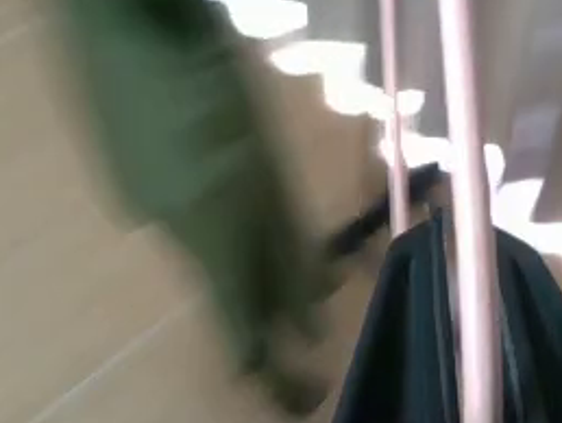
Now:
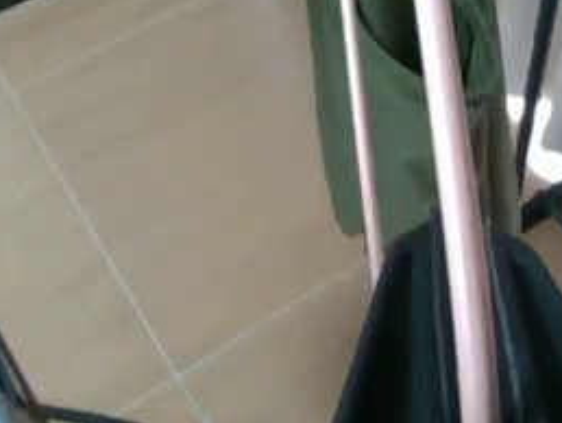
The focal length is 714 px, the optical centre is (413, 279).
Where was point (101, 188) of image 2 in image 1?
out of view
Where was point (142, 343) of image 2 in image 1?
[18, 373]
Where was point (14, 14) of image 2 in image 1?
out of view
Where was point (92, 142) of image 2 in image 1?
out of view
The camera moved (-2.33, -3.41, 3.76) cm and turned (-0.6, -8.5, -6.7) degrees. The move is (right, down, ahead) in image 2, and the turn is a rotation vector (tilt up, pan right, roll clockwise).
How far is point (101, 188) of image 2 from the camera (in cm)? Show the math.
Match in image 1: out of view, so can't triangulate
Depth by eye ≈ 136.0 cm
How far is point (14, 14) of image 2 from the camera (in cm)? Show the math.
Match in image 1: out of view, so can't triangulate
Depth by eye ≈ 161.5 cm
